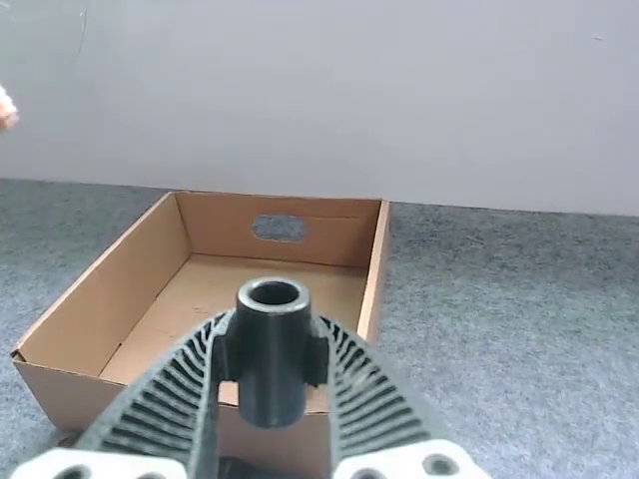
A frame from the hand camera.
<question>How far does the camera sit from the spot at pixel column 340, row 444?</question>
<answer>It's about 3.2 inches away.</answer>
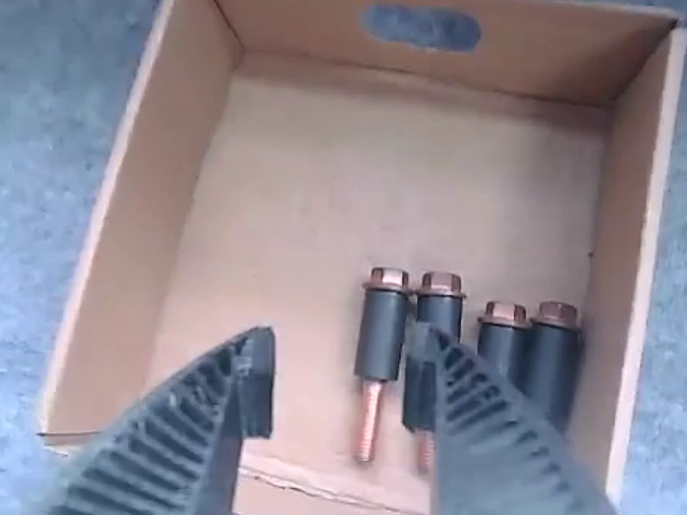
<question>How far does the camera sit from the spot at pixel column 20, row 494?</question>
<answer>It's about 11.8 inches away.</answer>
